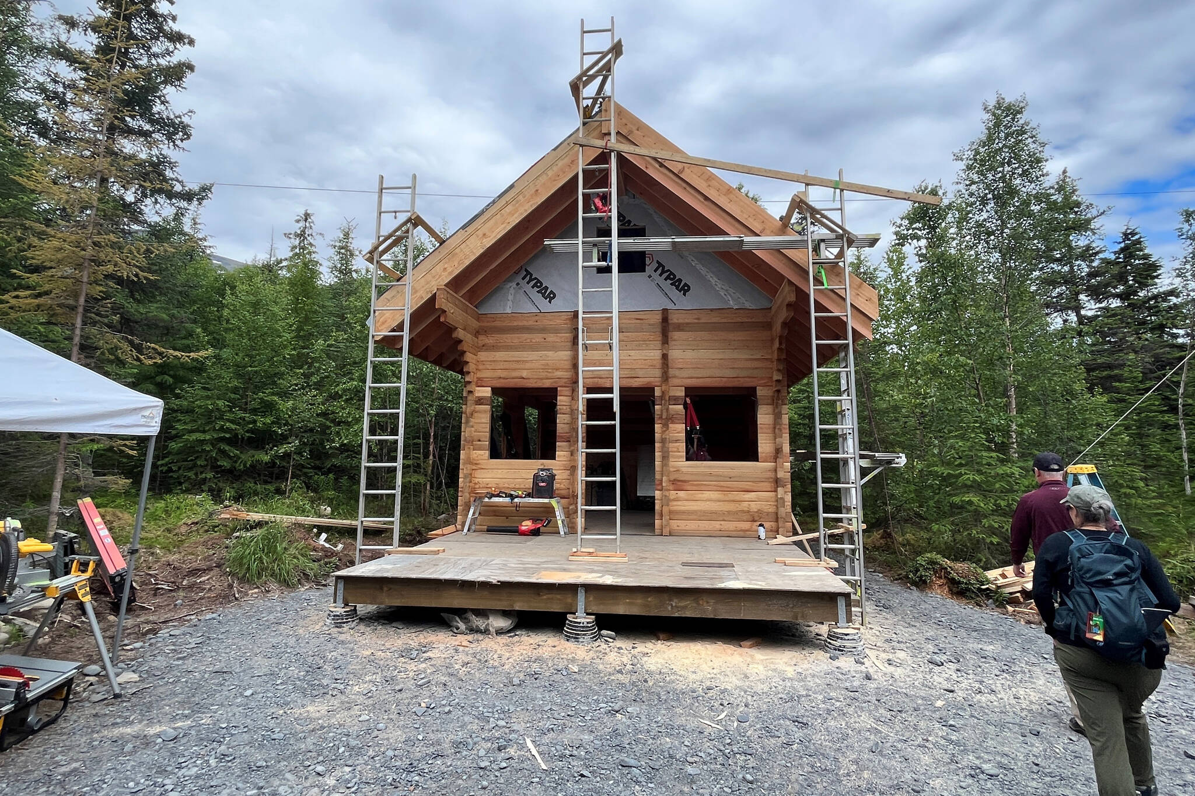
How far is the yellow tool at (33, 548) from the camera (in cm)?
319.5
